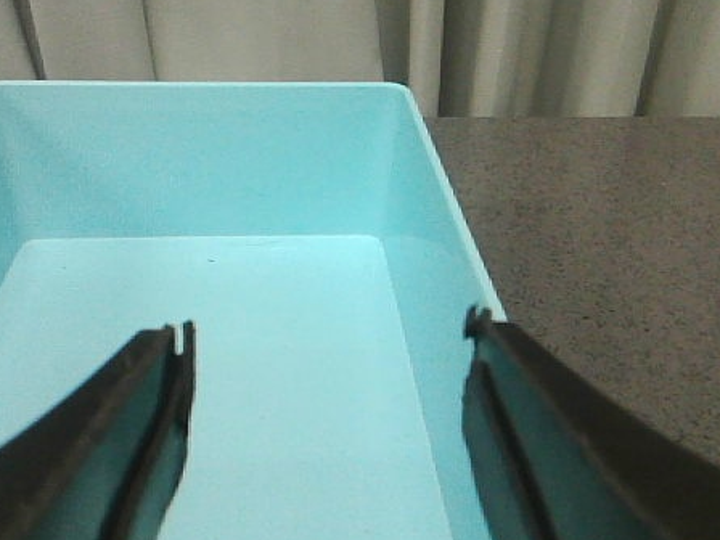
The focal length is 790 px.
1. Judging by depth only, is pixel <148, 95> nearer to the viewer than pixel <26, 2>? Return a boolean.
true
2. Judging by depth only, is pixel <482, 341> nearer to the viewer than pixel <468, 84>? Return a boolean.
true
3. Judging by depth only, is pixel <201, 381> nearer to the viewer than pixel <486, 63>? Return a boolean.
true
